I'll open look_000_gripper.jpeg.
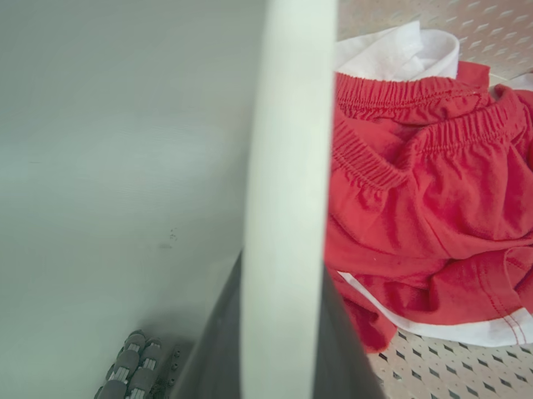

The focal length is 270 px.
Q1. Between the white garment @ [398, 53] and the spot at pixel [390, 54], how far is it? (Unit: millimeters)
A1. It comes to 5 millimetres.

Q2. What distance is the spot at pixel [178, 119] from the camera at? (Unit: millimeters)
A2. Maybe 181 millimetres.

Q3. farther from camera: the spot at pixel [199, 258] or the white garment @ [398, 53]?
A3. The spot at pixel [199, 258], I'd say.

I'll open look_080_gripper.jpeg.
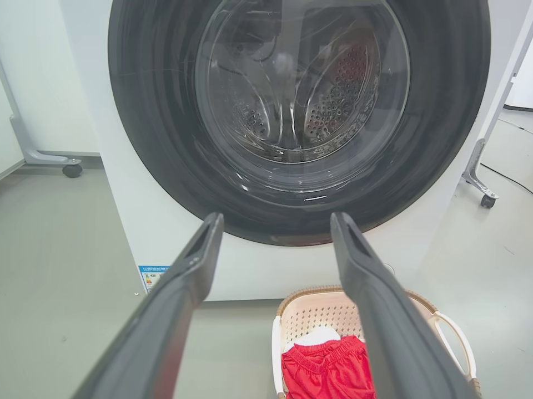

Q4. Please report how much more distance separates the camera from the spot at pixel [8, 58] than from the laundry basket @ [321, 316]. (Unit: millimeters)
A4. 362 millimetres.

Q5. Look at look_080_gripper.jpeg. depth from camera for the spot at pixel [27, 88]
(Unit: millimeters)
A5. Looks like 906 millimetres.

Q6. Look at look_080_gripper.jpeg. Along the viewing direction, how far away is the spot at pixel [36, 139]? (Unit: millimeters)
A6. Estimated at 1032 millimetres.

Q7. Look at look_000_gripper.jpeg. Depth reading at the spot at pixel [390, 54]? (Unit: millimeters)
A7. The depth is 152 millimetres.

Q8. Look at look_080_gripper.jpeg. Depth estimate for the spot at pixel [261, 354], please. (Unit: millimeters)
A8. That's 517 millimetres.

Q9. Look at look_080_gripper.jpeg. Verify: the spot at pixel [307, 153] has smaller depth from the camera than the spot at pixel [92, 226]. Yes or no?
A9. yes

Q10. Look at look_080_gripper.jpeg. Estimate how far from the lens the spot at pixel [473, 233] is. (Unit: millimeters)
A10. Estimated at 991 millimetres.

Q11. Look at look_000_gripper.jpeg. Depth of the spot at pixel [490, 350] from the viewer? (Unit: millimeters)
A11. Around 160 millimetres.

